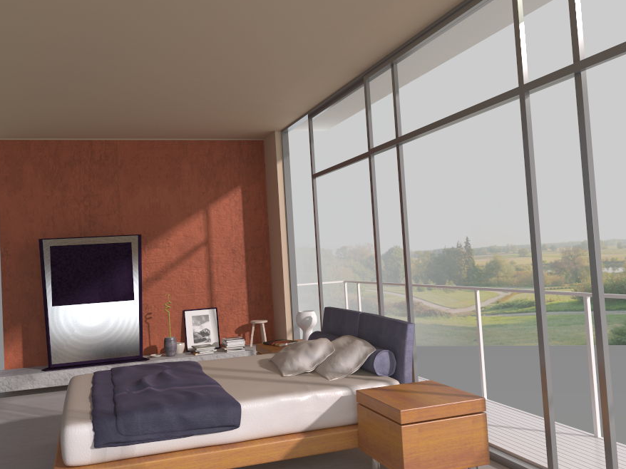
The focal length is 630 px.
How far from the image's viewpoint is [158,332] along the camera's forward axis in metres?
8.40

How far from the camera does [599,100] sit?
892 inches

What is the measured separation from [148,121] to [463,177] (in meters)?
18.5

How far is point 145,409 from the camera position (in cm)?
383

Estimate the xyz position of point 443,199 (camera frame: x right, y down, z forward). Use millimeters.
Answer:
(5009, -1334, 24488)

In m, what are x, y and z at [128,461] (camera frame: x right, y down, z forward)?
(-1.10, 1.35, 3.75)

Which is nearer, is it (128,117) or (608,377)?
(608,377)

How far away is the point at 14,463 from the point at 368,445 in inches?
110

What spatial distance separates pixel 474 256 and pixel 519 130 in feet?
16.3

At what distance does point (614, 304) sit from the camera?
884 inches

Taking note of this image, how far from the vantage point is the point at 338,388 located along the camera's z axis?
168 inches

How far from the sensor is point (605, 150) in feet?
74.1

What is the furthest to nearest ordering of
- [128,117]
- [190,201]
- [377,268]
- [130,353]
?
[190,201] > [130,353] > [128,117] > [377,268]

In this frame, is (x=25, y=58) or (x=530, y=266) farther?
(x=530, y=266)

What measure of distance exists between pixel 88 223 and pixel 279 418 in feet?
16.6

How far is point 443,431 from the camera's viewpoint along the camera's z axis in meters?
3.67

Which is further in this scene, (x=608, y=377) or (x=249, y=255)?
(x=249, y=255)

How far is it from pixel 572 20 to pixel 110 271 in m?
6.08

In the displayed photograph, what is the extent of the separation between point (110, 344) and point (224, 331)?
1585 millimetres

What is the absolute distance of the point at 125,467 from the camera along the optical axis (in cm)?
370

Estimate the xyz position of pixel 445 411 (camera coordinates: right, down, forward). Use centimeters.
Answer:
(76, 102, 368)

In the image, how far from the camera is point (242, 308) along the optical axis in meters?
8.79

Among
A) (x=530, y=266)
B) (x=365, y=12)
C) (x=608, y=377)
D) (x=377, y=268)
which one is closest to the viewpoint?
(x=608, y=377)
